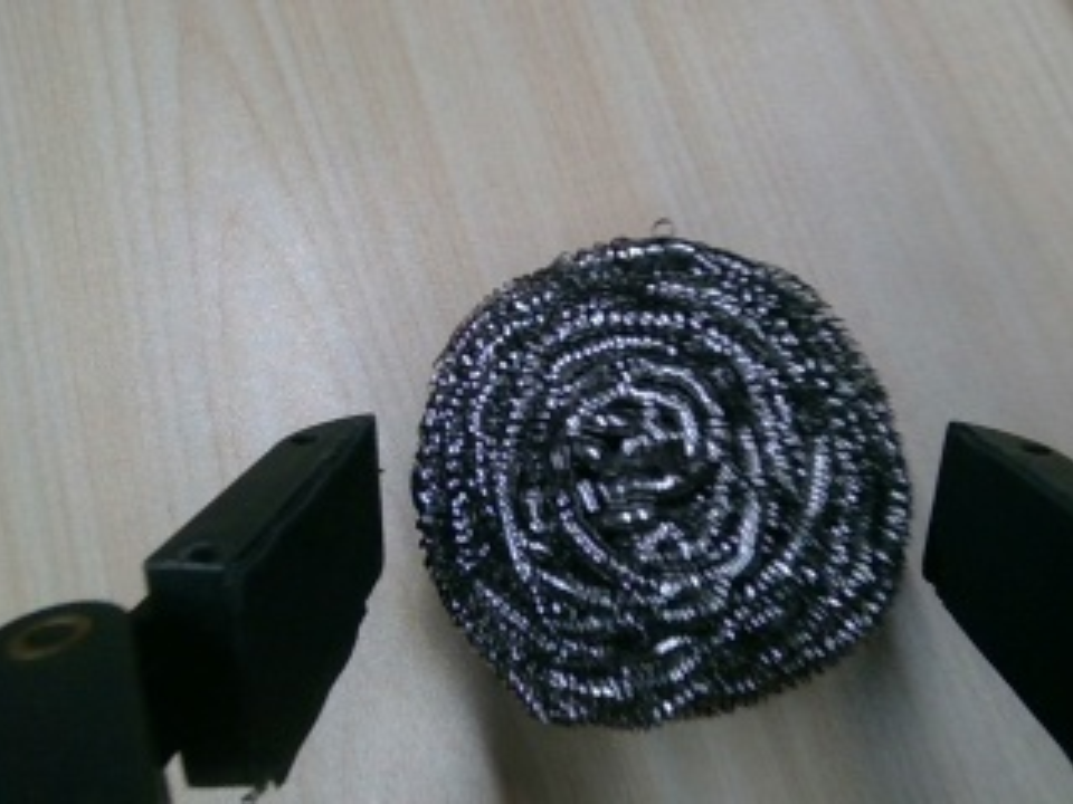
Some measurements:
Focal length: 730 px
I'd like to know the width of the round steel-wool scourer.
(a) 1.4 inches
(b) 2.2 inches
(b) 2.2 inches
